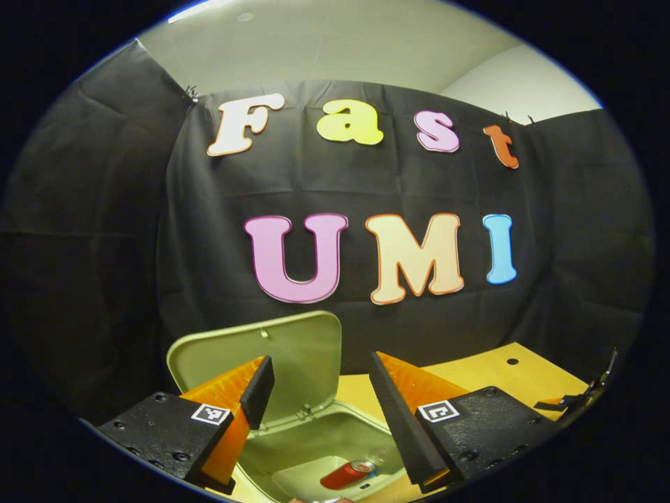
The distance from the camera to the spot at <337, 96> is 65.3 cm.
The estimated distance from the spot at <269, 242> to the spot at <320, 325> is 45.5 cm.
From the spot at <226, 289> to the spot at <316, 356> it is 49.9 cm.
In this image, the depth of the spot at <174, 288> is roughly 58.2 cm.
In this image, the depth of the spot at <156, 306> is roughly 54.9 cm.
